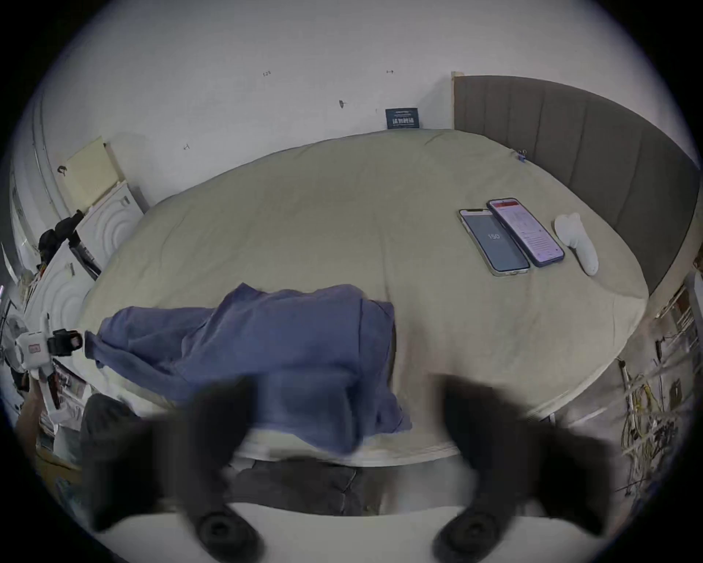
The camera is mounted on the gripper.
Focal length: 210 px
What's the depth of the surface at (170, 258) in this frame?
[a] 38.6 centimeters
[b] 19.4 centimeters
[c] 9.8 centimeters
a
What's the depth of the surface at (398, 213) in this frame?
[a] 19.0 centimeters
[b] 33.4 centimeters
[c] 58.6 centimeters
b
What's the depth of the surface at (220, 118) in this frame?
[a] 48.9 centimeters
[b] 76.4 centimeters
b
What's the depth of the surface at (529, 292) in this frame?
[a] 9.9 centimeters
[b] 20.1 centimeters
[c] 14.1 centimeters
b
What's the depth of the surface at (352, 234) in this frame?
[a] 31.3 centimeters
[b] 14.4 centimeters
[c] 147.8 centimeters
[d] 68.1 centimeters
a
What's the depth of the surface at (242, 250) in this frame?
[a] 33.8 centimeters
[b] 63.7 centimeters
a
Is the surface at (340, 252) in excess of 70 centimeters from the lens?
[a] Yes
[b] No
b
